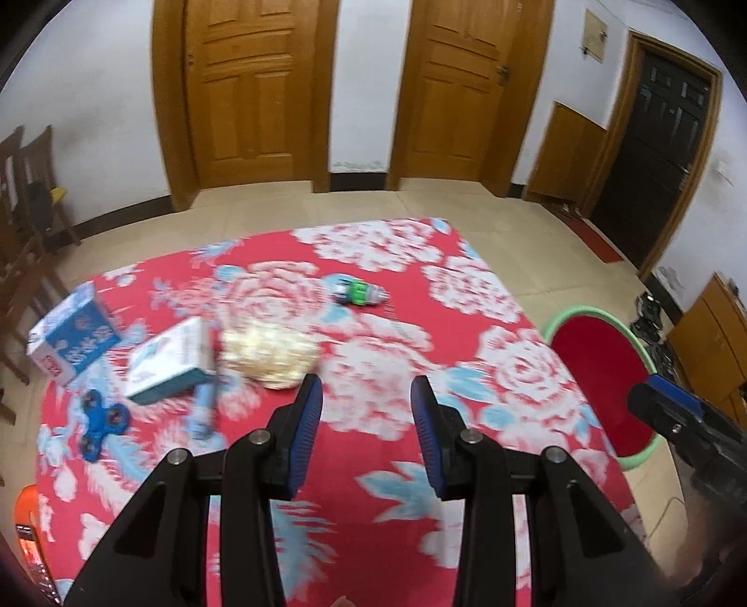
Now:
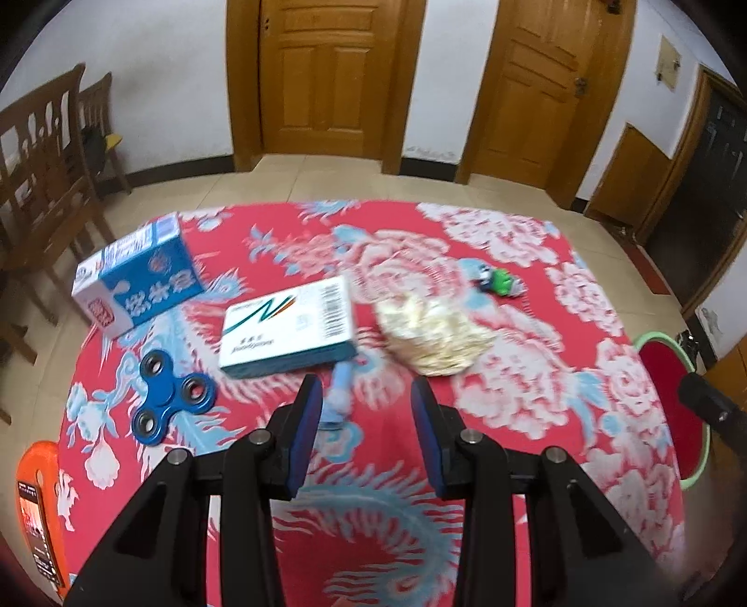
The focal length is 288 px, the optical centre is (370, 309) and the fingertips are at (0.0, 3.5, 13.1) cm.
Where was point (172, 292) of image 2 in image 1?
[98, 344]
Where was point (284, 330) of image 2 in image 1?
[160, 365]
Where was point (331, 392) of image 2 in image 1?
[195, 409]
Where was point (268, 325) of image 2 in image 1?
[152, 361]
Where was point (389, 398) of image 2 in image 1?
[247, 410]
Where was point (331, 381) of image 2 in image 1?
[195, 401]
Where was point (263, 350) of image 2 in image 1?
[149, 381]
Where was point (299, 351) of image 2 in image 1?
[168, 380]
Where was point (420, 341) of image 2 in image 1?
[249, 362]
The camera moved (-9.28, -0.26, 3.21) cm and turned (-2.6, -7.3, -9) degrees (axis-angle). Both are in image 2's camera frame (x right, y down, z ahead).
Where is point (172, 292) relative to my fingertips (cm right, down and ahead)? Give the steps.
Match in image 1: (98, 344)
Lens distortion: too large to triangulate
Depth by eye ≈ 19.7 cm
Right of the camera ≈ -16.4 cm
Down from the camera ≈ -1.3 cm
Offset = (right, down, depth) − fingertips = (-16.4, -1.3, 19.7) − (0.0, 3.5, 13.1) = (-16.4, -4.8, 6.6) cm
Between the fingers? no
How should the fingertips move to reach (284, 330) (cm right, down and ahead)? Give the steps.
Match in image 1: (160, 365)
Lens distortion: too large to triangulate
Depth by eye ≈ 16.7 cm
Right of the camera ≈ -5.2 cm
Down from the camera ≈ 1.3 cm
Offset = (right, down, depth) − fingertips = (-5.2, 1.3, 16.7) − (0.0, 3.5, 13.1) = (-5.2, -2.2, 3.6) cm
Between the fingers? no
